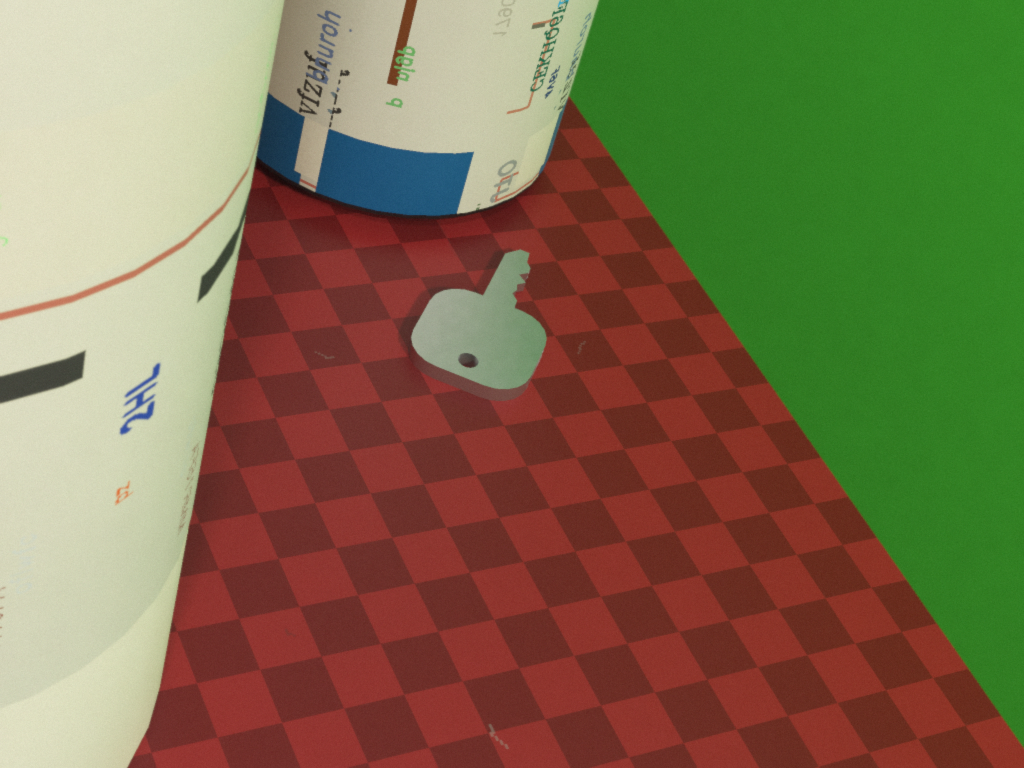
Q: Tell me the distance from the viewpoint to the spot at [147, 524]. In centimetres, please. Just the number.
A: 23.0
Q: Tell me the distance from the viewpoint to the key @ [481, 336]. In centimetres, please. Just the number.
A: 35.8
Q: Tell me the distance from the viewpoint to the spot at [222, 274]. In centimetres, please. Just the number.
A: 21.5
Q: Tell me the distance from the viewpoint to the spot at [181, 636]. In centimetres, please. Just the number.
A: 29.5
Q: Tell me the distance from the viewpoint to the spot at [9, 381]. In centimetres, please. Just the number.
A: 19.0
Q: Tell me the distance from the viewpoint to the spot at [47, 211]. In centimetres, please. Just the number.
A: 17.7
